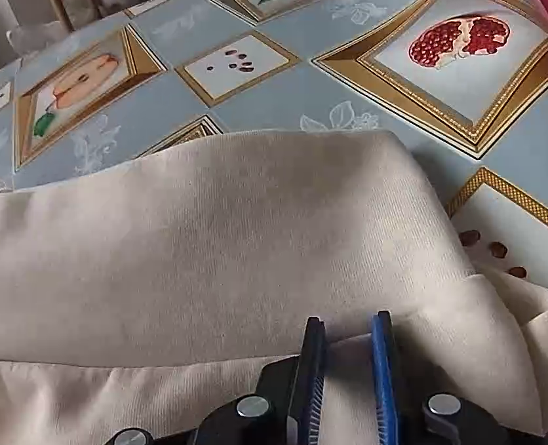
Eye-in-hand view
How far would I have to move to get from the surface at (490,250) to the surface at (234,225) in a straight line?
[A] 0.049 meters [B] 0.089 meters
[B]
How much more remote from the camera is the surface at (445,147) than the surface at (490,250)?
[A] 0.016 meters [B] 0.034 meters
[B]
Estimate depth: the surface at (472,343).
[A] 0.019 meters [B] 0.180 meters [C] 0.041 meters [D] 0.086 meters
[D]
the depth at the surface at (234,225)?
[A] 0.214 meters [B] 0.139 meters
[B]
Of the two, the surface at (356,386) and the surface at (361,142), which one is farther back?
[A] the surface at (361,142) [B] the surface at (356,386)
[A]
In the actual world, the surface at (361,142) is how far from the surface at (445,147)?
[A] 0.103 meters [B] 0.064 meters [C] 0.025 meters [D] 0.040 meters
[D]
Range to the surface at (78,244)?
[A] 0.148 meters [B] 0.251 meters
[A]
